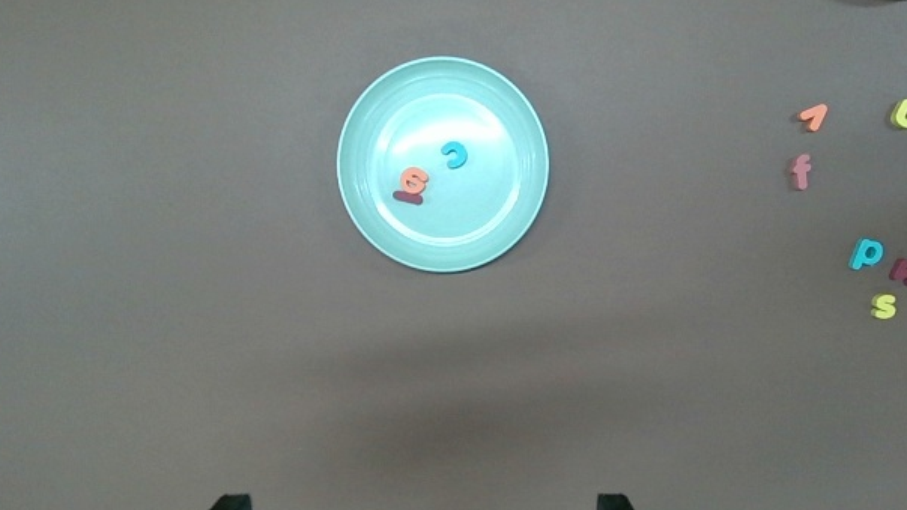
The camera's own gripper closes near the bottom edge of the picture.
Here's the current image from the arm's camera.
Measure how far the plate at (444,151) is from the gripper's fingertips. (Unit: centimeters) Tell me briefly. About 43.8 centimetres straight-line.
